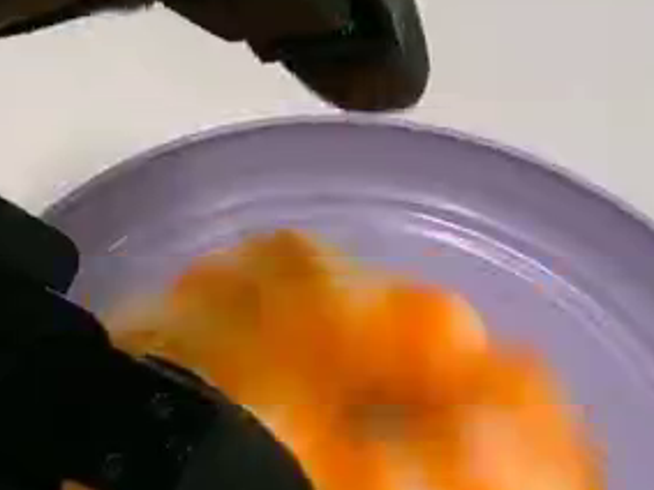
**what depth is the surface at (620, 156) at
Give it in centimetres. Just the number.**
28.8

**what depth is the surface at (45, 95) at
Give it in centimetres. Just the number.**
28.8

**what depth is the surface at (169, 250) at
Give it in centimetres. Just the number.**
23.4

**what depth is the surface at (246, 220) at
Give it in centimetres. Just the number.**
24.2

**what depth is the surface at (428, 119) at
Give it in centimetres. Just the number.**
29.3

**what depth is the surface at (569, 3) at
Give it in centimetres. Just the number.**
33.9

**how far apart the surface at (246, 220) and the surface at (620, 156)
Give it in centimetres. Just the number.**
12.3

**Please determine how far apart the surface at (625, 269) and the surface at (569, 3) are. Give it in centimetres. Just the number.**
14.0

